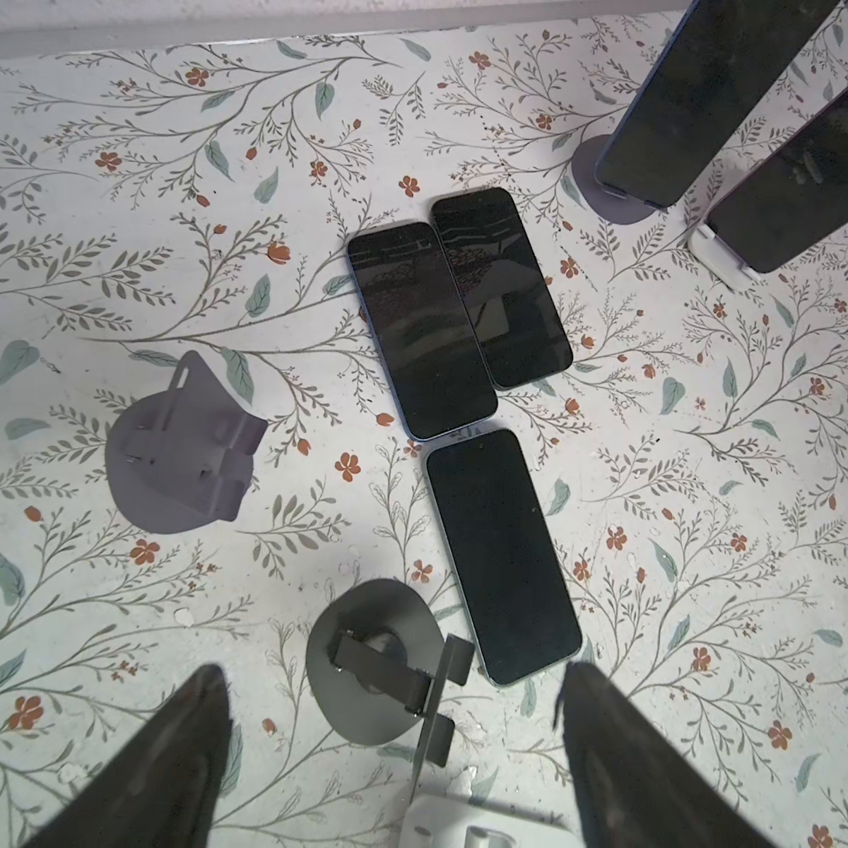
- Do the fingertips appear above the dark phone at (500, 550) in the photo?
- No.
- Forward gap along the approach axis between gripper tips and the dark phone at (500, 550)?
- About 0.180 m along the axis.
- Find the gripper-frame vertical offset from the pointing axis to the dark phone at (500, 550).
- You'd move 0.123 m down.
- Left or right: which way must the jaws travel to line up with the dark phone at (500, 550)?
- Right for the dark phone at (500, 550).
